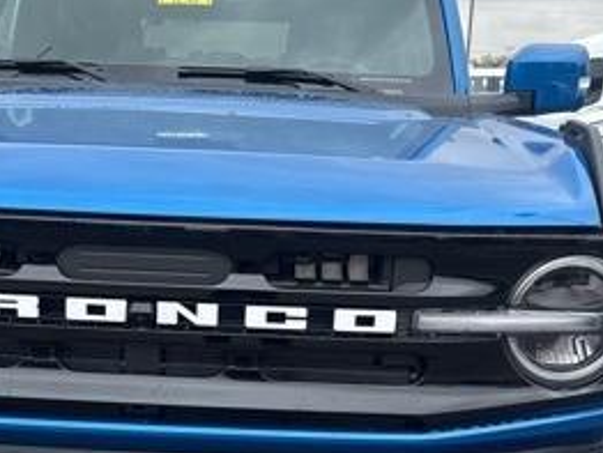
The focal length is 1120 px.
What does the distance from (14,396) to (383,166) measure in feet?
2.77

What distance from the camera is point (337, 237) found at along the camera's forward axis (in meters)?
2.06

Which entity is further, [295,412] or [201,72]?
[201,72]

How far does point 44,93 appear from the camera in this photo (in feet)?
9.92

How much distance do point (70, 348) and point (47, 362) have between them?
5cm

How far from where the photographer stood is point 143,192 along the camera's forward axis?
2.06m

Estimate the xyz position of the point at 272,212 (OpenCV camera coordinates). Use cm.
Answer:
(-5, -2, 206)

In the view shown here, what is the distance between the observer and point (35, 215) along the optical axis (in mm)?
2031

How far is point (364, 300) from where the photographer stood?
2098 mm

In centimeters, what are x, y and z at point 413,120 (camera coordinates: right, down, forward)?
(28, -26, 289)

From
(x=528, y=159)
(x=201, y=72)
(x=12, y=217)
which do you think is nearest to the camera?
(x=12, y=217)

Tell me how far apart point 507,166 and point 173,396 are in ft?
2.75

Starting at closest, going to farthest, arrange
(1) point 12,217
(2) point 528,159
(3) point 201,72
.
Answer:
(1) point 12,217 → (2) point 528,159 → (3) point 201,72

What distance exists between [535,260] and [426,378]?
11.8 inches

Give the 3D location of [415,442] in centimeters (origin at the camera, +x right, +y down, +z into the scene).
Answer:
(21, 41, 209)

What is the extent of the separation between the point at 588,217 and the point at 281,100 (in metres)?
1.15

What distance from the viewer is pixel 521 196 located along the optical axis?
7.17 ft

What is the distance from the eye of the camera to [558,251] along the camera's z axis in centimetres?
216

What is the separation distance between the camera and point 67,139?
7.49ft

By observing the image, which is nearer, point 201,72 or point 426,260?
point 426,260

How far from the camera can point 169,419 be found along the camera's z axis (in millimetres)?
2076

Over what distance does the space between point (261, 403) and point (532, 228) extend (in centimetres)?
61
